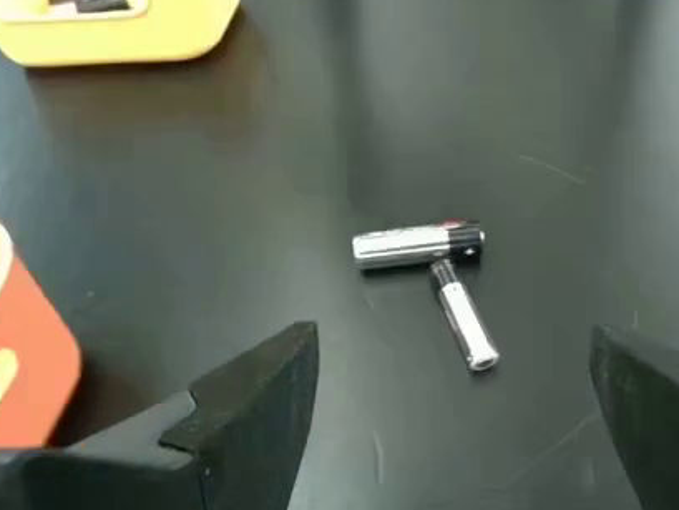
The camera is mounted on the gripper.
1. What depth does the camera see the point at column 27, row 341 at (inches)?
It's roughly 7.0 inches from the lens.
2. Could you estimate how far the point at column 537, row 17 is from the camera (inches)?
I'd estimate 13.3 inches.
3. If I'm looking through this camera, how far away is the point at column 352, row 279 (inches)?
8.7 inches from the camera.
4. Could you estimate how much farther the point at column 93, row 83 is from the camera than the point at column 460, row 464 (inches)?
My estimate is 7.4 inches.
5. Distance from the point at column 537, row 17 to the point at column 478, row 356 (inches)?
Close to 10.1 inches.
6. Tell which is farther away: the point at column 434, row 240 or the point at column 478, row 356.
It's the point at column 434, row 240.
7. Distance between the point at column 93, row 83 and the point at column 352, row 279 please
(Unit: inches)
9.4 inches or so.
